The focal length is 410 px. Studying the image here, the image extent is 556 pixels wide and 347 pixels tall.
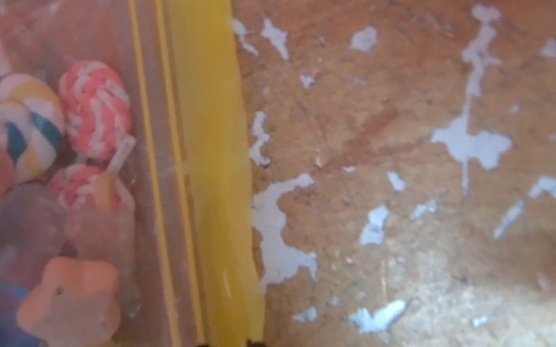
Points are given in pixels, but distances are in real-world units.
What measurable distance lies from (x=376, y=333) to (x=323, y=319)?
1.4 centimetres

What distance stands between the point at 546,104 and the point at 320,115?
5.2 centimetres

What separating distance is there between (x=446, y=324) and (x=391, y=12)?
0.244 feet

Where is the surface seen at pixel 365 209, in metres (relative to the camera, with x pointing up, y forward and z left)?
(-0.008, 0.109, -0.021)

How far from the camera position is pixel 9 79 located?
0.096 m

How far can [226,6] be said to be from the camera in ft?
0.327

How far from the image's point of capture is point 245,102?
0.346ft

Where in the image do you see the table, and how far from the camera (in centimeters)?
[516,3], 10.1 centimeters

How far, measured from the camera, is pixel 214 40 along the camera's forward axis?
3.93 inches

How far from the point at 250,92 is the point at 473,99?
0.054 m

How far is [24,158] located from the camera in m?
0.095

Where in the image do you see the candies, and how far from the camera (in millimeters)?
[13, 126], 94 millimeters

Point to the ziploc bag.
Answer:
[89, 22]

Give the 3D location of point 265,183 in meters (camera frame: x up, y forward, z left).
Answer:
(-0.002, 0.108, 0.004)

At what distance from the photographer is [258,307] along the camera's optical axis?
0.369ft

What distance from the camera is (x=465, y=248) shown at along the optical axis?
0.361 feet

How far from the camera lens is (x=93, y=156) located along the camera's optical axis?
99 mm
